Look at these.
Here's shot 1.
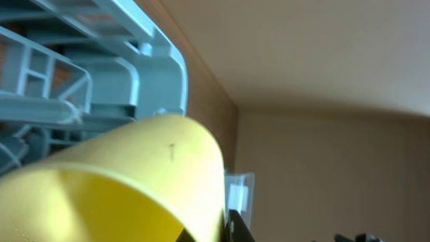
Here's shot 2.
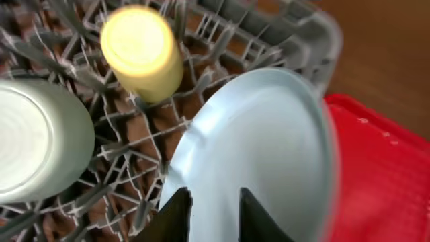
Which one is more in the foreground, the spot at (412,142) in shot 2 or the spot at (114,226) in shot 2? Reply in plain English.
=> The spot at (412,142) in shot 2 and the spot at (114,226) in shot 2 differ in depth, and the closer of them is the spot at (114,226) in shot 2.
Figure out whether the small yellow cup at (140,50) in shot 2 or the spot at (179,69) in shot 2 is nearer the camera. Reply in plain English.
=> Comparing the spot at (179,69) in shot 2 with the small yellow cup at (140,50) in shot 2, the nearer to the camera is the small yellow cup at (140,50) in shot 2.
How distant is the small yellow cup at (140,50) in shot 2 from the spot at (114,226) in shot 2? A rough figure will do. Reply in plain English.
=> The distance separating the spot at (114,226) in shot 2 and the small yellow cup at (140,50) in shot 2 is roughly 21 centimeters.
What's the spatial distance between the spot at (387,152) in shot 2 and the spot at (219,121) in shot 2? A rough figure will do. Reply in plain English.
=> The Euclidean distance from the spot at (387,152) in shot 2 to the spot at (219,121) in shot 2 measures 31 centimeters.
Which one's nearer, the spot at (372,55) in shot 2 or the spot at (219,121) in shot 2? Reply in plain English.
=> Of the spot at (372,55) in shot 2 and the spot at (219,121) in shot 2, the shallower in depth is the spot at (219,121) in shot 2.
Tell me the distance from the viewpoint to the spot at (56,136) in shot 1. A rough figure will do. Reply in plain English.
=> The distance from the camera to the spot at (56,136) in shot 1 is 19 centimeters.
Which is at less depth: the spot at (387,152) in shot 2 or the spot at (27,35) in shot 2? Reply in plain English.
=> Of the spot at (387,152) in shot 2 and the spot at (27,35) in shot 2, the shallower in depth is the spot at (27,35) in shot 2.
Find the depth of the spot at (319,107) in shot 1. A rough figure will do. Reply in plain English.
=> From where the picture was taken, the spot at (319,107) in shot 1 is about 88 centimeters away.
